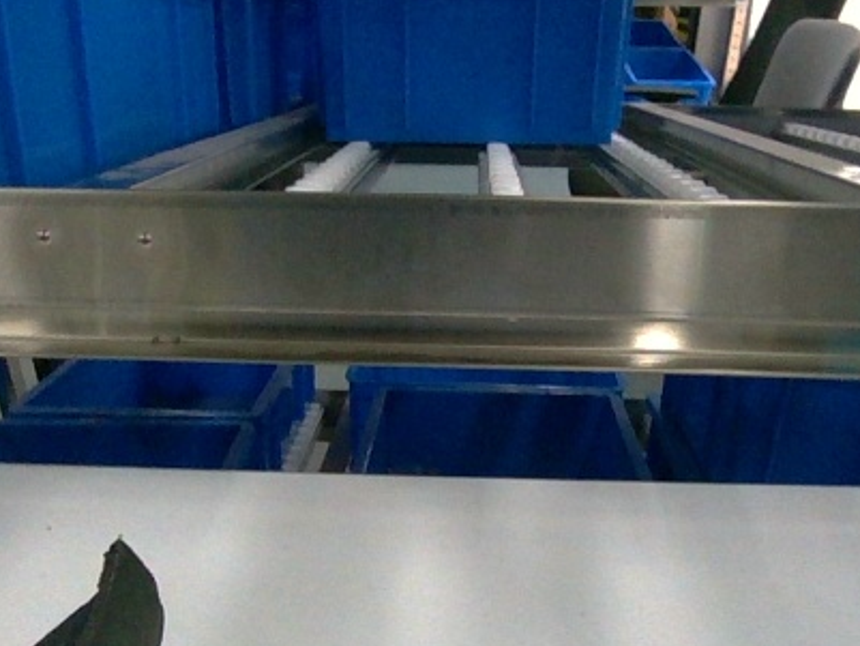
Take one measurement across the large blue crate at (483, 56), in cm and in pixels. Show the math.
Actual span ≈ 31.1 cm
Edges: (321, 54), (624, 59)
Span in the image = √((624 - 321)² + (59 - 54)²) = 303 px
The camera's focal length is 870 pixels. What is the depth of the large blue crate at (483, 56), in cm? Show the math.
Depth = focal length × actual span / span in the image = 870 × 31.1 / 303 = 89.3 cm
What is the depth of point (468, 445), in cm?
120.2
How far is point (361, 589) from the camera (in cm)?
47.4
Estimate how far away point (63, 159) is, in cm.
55.7
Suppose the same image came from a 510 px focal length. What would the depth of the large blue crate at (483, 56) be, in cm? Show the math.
Depth = focal length × actual span / span in the image = 510 × 31.1 / 303 = 52.3 cm
